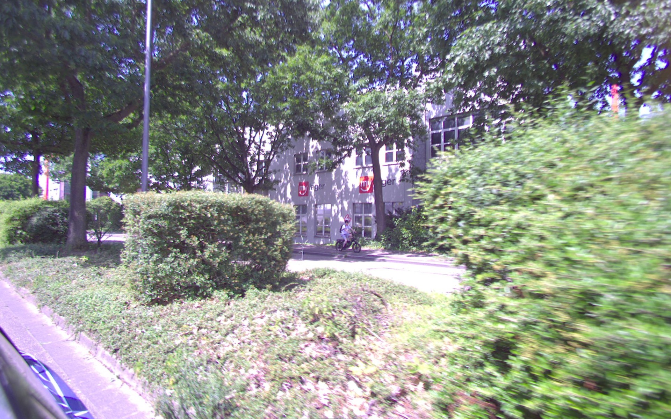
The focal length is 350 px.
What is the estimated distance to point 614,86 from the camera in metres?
2.57

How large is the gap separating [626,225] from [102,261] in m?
10.7

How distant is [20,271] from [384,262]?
38.3 feet

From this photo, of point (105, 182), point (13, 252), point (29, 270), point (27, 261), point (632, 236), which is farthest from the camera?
point (105, 182)

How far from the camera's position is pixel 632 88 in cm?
264

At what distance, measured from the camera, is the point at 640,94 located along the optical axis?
274 centimetres

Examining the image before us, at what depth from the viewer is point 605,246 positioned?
1.33 m

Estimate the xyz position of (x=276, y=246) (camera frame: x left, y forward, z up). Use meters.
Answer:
(0.81, 5.22, -0.56)

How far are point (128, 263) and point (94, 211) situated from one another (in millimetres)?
4026

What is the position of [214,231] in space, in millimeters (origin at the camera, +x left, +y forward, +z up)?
(1550, 4645, -297)

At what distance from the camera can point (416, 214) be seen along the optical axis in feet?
70.5

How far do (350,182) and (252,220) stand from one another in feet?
83.9

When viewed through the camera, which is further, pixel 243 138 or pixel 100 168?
pixel 100 168

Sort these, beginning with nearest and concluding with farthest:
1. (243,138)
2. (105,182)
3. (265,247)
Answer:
(265,247) → (243,138) → (105,182)

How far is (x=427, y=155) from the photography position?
84.8ft

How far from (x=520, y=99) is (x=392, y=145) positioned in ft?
66.3

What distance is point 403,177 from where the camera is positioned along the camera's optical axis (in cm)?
2424

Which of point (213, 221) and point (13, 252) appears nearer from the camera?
point (213, 221)

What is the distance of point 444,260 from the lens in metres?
14.7

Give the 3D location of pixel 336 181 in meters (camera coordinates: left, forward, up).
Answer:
(-0.52, 31.45, 2.41)

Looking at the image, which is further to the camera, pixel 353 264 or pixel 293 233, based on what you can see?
pixel 353 264

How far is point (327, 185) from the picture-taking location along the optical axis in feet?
105

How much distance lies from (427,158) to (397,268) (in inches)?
600
